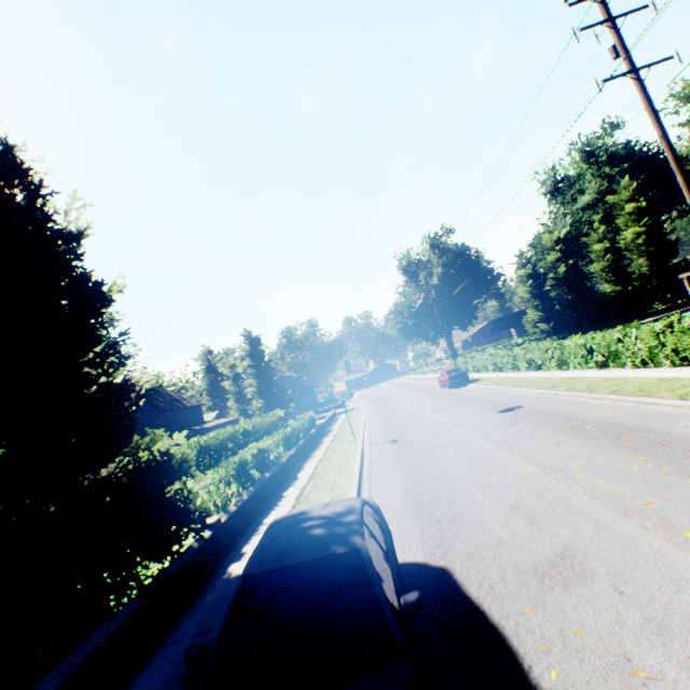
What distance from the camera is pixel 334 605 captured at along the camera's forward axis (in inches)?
122

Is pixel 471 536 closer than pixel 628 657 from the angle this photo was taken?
No

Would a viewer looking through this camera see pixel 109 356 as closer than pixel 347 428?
Yes

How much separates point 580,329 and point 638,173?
87.3 feet

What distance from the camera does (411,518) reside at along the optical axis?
24.6 feet

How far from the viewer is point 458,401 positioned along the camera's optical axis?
2148cm

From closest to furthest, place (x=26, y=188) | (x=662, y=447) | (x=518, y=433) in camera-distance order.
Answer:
(x=662, y=447) → (x=26, y=188) → (x=518, y=433)

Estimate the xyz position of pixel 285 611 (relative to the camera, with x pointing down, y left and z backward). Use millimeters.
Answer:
(2428, 544, -3139)

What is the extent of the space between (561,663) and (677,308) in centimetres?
4547

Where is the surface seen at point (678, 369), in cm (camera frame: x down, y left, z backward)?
(85, -1167, -1206)

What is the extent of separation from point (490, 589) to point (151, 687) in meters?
4.78

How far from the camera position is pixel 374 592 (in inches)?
124

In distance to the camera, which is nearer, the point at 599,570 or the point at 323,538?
the point at 323,538

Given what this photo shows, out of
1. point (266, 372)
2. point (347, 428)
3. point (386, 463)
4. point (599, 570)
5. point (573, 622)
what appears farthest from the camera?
point (266, 372)

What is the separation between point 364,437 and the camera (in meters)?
19.8

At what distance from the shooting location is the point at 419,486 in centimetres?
917

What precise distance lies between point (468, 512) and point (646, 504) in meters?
2.84

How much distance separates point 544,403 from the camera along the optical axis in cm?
1381

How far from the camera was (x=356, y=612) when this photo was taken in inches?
118

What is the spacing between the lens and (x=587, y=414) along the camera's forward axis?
35.1 feet

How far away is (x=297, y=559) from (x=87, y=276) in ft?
25.8

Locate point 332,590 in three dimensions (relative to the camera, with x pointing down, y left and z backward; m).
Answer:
(2.30, 0.12, -3.23)

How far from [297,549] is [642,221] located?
55.6m
